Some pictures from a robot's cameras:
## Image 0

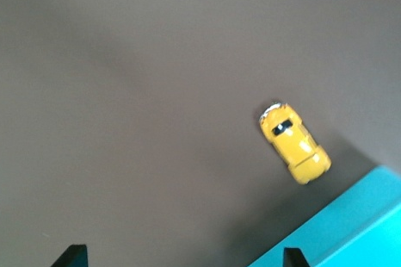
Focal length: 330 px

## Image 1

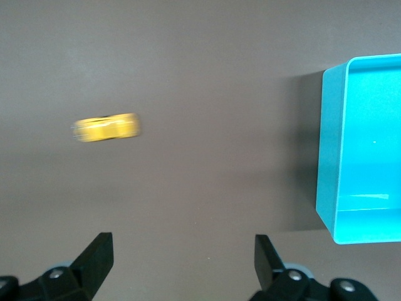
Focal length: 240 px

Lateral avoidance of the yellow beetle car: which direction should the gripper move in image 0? left
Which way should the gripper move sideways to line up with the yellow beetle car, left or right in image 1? left
